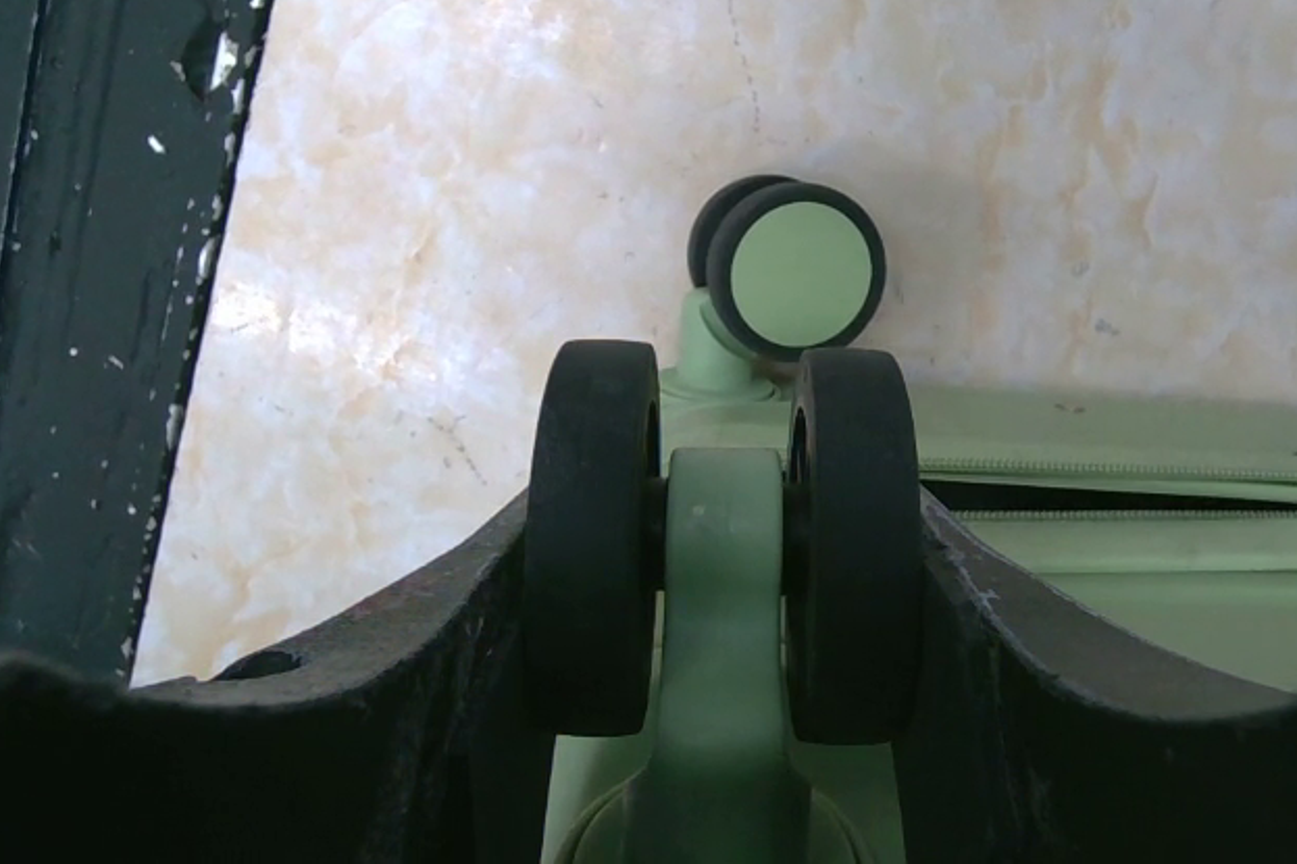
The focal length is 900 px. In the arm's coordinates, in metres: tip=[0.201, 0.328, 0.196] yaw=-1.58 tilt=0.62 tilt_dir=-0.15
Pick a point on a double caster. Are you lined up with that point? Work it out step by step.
Double caster: at (596, 500)
Spot straight below the gripper: (730, 494)
Error right in the picture ≈ -0.019 m
Error up in the picture ≈ 0.016 m
Picture right, in the arm's axes = (cos(yaw), sin(yaw)) = (cos(-1.58), sin(-1.58)) = (-0.009, -1.000)
Picture up, in the arm's axes = (-sin(yaw), cos(yaw)) = (1.000, -0.009)
Move = error right * picture right + error up * picture up = -0.019 * (-0.009, -1.000) + 0.016 * (1.000, -0.009) = (0.016, 0.019) m
New position = tip + move = (0.201, 0.328) + (0.016, 0.019) = (0.217, 0.347) m
Distance to move = sqrt(0.016^2 + 0.019^2) = 0.025 m
Lined up (within 0.02 m)? 0.025 >= 0.02, so no
